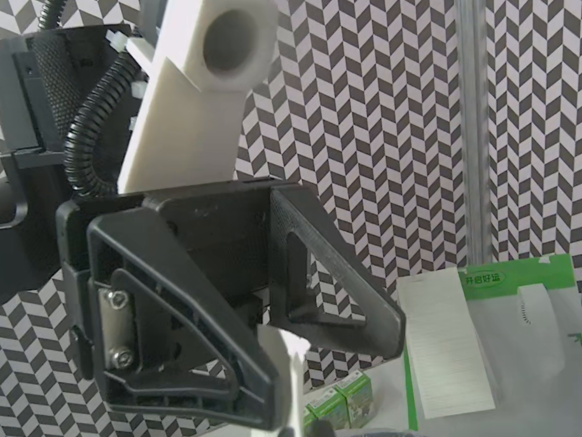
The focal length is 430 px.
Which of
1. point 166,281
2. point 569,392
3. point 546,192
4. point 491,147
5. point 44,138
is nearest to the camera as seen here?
point 166,281

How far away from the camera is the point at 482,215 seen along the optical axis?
30.69 inches

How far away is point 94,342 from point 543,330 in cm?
48.7

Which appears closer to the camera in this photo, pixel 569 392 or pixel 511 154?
pixel 569 392

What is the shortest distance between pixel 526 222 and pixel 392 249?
212 mm

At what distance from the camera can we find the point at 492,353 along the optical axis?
0.491m

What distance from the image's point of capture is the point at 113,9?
21.15 inches

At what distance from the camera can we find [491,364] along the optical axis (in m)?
0.488

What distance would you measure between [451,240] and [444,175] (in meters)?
0.122

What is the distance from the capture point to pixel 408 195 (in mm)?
755

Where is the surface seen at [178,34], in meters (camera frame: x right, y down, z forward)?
(-0.038, -0.059, 0.142)

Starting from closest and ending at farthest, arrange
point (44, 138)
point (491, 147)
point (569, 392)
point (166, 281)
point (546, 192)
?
point (166, 281) < point (44, 138) < point (569, 392) < point (546, 192) < point (491, 147)

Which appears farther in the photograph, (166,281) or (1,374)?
(1,374)

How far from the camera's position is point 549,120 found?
1.941ft

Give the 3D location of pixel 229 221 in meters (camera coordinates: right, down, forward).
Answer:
(-0.025, 0.001, 0.171)

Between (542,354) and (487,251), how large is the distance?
1.110 ft

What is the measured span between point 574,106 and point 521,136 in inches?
4.03

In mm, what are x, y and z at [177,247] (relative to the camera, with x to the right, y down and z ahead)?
(-37, 9, 139)

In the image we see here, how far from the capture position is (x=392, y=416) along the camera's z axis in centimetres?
68.4

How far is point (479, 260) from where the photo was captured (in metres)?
0.803

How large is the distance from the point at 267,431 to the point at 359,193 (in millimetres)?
627

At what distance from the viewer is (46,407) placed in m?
0.672

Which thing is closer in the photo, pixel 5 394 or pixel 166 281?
pixel 166 281
